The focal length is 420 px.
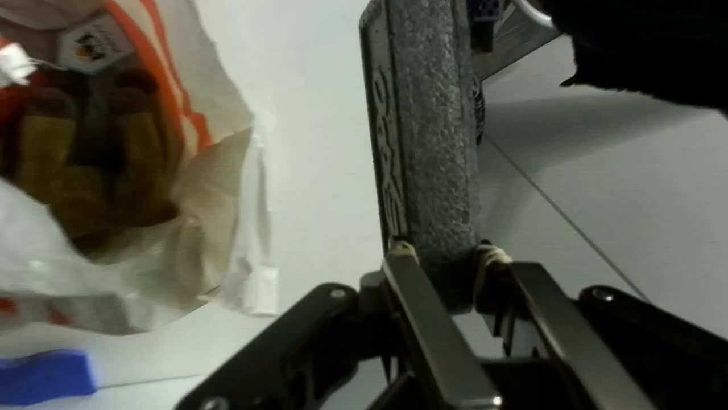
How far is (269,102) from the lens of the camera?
1.230 feet

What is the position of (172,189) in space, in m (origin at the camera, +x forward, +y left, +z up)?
(0.361, 0.167, 0.015)

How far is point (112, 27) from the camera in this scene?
1.028 feet

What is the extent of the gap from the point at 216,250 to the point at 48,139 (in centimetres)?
14.1

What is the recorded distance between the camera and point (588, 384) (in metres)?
0.078

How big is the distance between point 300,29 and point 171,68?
106 millimetres

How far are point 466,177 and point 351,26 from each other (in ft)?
0.807

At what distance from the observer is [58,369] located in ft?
1.566

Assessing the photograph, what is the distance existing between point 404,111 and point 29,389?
56.7 centimetres

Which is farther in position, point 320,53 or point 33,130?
point 320,53

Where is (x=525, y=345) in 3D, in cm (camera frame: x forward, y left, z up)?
(12.2, -4.7, -4.0)

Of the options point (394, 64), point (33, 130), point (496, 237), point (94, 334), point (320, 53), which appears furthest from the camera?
point (496, 237)

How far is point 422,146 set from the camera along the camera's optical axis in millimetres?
150

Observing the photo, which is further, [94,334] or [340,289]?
[94,334]

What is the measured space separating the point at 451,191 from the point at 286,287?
386 mm

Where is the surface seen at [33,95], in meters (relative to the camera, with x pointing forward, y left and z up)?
(0.295, 0.234, 0.079)

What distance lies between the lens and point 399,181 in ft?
0.502

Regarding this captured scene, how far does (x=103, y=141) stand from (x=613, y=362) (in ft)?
1.209

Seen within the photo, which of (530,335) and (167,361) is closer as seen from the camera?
(530,335)

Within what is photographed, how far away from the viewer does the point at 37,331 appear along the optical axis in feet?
1.526

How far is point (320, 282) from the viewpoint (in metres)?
0.505

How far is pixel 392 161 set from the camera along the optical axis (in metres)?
0.157

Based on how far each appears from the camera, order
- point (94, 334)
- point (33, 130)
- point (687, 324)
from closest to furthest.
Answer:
point (687, 324) → point (33, 130) → point (94, 334)
